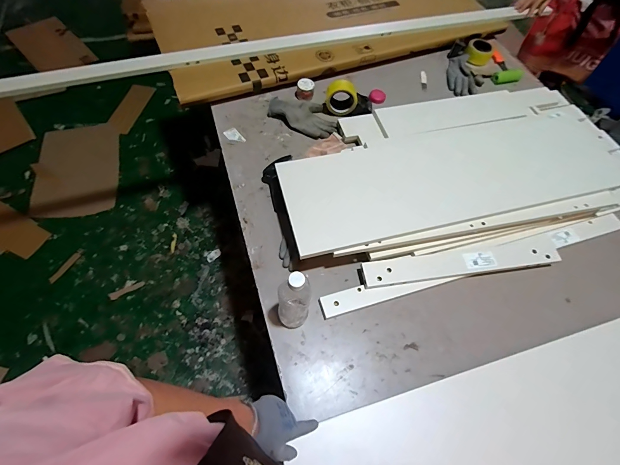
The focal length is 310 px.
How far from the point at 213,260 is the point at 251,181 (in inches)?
32.12

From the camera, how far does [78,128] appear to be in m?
1.91

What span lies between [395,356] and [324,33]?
1.08 meters

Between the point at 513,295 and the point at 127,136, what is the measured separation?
205.4 cm

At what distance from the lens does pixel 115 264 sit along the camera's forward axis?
1525 millimetres

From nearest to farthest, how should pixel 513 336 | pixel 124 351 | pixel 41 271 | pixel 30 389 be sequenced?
pixel 30 389
pixel 513 336
pixel 124 351
pixel 41 271

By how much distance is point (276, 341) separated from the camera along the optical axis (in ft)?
2.20

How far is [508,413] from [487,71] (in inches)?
44.47

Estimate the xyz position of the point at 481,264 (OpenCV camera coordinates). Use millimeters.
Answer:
(414, 78, 751)

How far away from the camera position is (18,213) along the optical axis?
1.67 m

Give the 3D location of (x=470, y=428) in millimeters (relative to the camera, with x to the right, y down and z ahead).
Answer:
(321, 393, 622)

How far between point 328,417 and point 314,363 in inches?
3.97

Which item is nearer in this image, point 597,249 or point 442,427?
point 442,427

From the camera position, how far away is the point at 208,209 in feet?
5.52

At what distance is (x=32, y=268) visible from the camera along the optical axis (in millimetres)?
1512

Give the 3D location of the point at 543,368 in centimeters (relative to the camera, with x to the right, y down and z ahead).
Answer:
(50.9, 29.5, 67.6)

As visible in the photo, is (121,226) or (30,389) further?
(121,226)

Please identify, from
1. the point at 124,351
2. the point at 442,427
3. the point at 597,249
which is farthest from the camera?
the point at 124,351

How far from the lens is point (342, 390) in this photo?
24.83 inches

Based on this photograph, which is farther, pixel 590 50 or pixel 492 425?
pixel 590 50

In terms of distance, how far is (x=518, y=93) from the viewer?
3.523ft

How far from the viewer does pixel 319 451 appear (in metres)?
0.58

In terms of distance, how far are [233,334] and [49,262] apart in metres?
1.00
